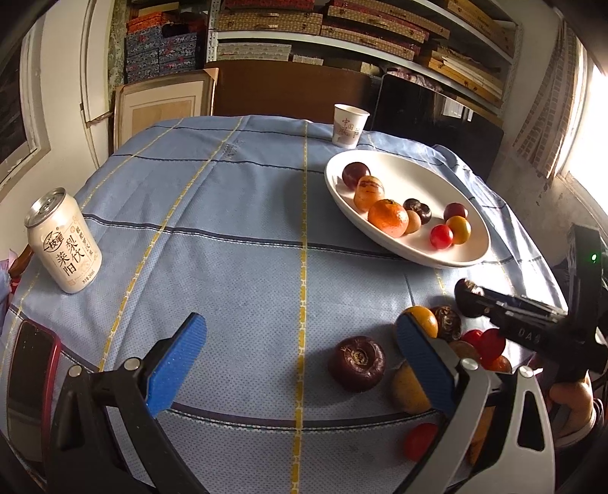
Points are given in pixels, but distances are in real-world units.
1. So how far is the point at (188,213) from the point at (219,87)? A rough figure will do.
113 centimetres
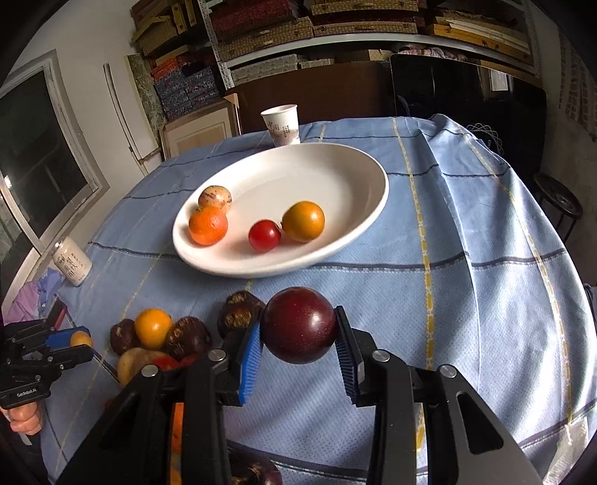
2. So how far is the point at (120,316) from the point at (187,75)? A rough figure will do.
161 centimetres
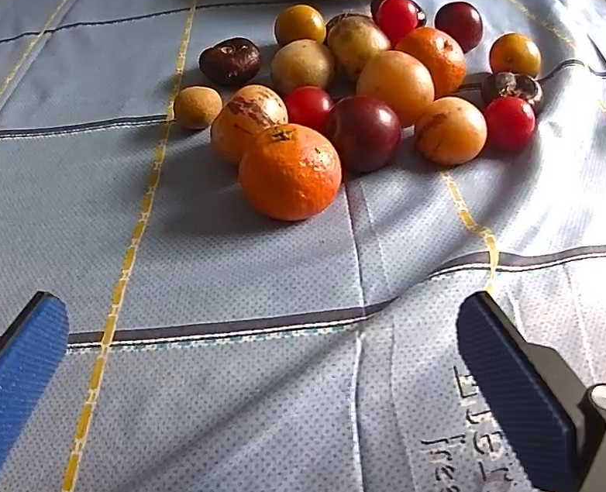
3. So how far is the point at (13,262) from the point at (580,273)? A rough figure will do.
27 centimetres
